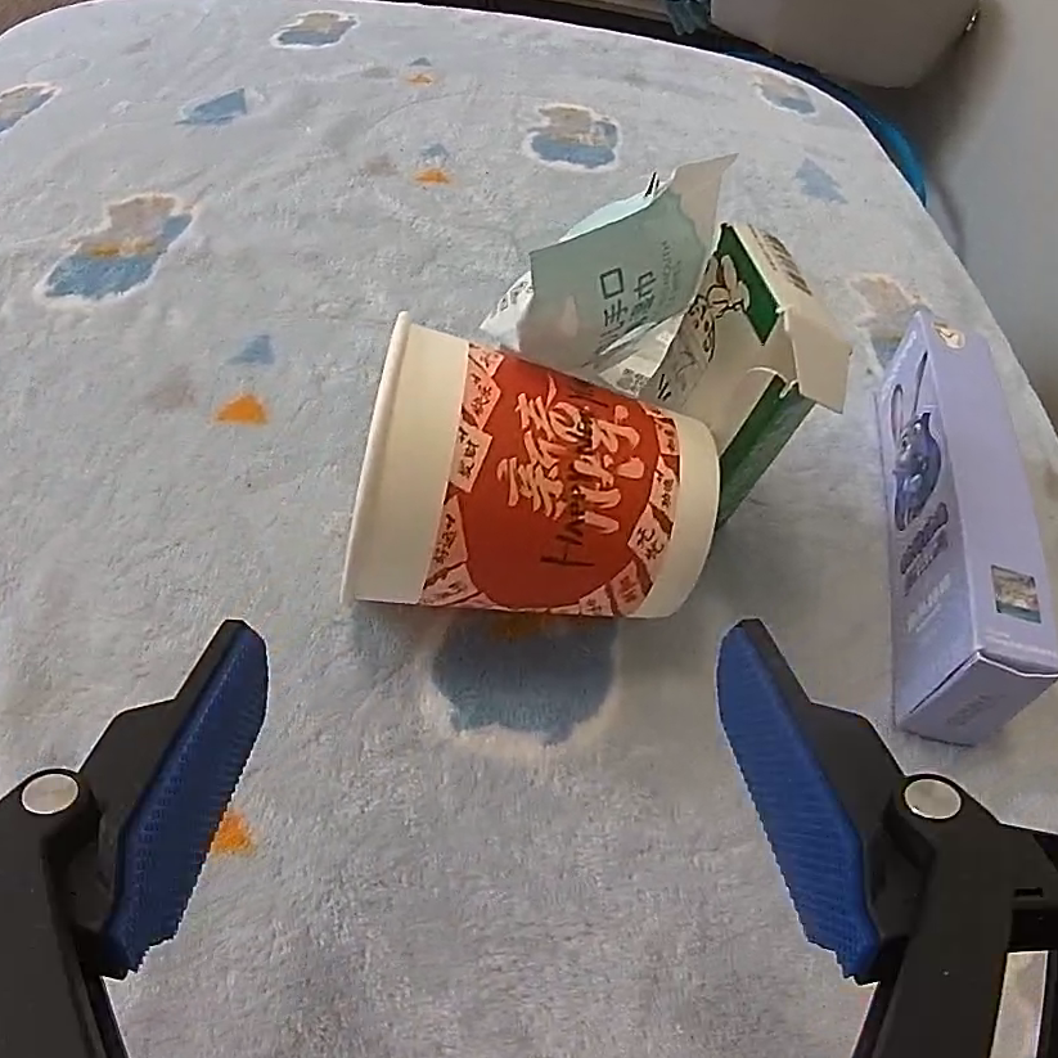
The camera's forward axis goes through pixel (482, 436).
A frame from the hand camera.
Using the camera axes x right, y down, z forward, what are the x, y, z coordinates of the cup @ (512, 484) in millimetres?
Answer: (4, 6, 166)
